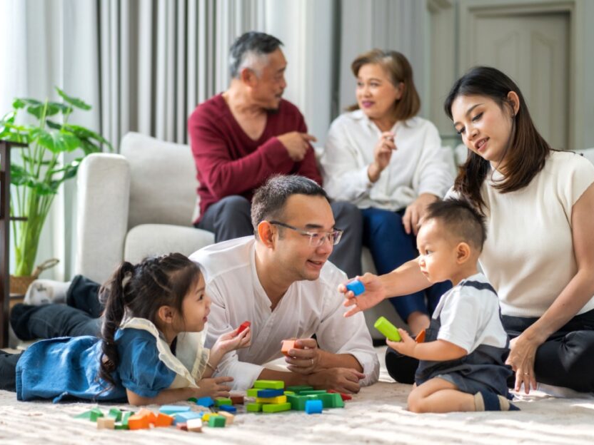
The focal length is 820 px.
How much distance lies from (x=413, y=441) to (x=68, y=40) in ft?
10.7

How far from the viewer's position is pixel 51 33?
4048mm

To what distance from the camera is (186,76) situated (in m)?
4.25

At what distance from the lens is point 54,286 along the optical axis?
3.03m

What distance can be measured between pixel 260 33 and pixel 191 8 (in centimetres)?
106

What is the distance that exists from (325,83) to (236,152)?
1.31 meters

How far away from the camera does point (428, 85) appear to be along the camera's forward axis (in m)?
6.28

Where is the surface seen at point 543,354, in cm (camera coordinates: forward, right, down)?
(190, 57, 30)

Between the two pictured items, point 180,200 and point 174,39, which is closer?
point 180,200

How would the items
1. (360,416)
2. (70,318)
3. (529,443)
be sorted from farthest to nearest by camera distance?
1. (70,318)
2. (360,416)
3. (529,443)

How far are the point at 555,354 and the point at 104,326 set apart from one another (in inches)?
39.9

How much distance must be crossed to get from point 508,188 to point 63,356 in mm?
1133

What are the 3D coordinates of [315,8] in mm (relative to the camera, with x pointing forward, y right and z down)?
(4214, 97, -1100)

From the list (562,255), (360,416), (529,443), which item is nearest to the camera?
(529,443)

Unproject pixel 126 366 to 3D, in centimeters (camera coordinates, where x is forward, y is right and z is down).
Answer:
(173, -36, 31)

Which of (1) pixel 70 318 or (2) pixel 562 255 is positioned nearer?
(2) pixel 562 255

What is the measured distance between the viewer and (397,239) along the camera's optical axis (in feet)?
9.71

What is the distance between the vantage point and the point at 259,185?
3082 millimetres

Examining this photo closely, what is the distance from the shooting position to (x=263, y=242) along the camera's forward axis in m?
1.98

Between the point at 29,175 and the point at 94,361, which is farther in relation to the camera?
the point at 29,175

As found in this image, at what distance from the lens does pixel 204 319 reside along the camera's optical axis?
1769 mm

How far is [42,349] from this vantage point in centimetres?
192

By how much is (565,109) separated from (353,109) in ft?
10.8
